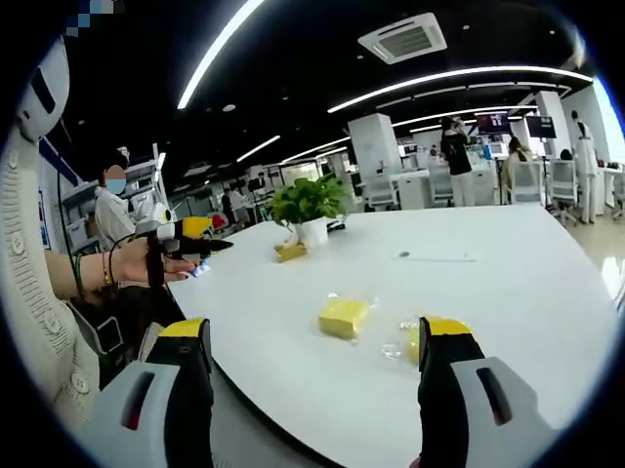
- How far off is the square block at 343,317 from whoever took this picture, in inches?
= 15.1
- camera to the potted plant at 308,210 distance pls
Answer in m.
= 0.897
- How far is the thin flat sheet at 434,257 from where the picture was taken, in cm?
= 56.8
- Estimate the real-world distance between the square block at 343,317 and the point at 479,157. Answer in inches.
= 231.7
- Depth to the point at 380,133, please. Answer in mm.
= 5344
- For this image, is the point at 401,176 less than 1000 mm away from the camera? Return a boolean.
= False
